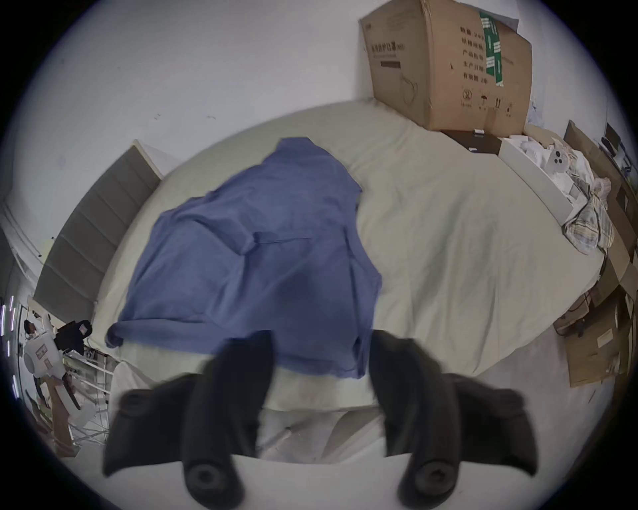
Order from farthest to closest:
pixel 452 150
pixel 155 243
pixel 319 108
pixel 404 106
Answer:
1. pixel 319 108
2. pixel 404 106
3. pixel 155 243
4. pixel 452 150

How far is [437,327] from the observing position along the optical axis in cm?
18.3

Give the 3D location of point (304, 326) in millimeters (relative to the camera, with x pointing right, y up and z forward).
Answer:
(-17, -83, 209)

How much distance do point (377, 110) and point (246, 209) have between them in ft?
2.317

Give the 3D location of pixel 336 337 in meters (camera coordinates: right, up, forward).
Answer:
(0.019, -0.091, 0.195)

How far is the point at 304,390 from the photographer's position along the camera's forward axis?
0.616 feet

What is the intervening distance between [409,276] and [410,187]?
186 millimetres

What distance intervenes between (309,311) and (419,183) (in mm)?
309

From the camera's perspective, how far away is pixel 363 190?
0.334 metres

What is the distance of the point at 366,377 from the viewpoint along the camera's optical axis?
0.179m

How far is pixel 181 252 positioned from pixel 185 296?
0.123 m

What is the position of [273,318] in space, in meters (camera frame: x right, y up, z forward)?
(-0.056, -0.079, 0.222)

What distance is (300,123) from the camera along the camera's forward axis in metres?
0.674

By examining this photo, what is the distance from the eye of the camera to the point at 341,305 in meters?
0.213

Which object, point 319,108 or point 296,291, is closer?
point 296,291

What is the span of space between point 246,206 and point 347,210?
0.211 meters

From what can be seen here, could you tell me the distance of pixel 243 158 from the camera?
57.4 centimetres

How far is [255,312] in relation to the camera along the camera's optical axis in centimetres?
23.2

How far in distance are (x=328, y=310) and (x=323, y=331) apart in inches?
0.97

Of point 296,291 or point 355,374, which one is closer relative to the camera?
point 355,374

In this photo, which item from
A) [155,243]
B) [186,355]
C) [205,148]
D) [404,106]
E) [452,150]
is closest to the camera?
[186,355]

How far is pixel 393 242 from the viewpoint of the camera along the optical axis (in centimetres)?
26.1
